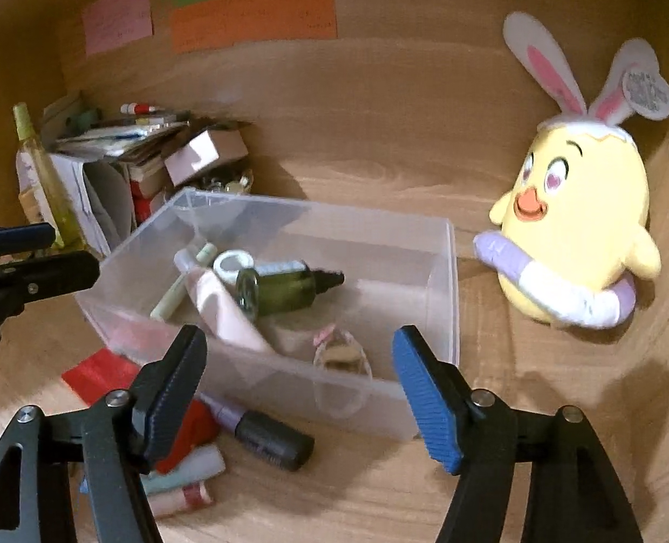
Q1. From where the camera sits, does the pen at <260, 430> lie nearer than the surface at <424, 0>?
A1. yep

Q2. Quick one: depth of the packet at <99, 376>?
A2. 20 cm

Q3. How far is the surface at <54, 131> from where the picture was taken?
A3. 31 cm

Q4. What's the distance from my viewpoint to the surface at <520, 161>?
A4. 31 cm

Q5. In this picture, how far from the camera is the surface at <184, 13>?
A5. 28 cm

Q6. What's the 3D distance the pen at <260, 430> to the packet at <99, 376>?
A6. 14 cm

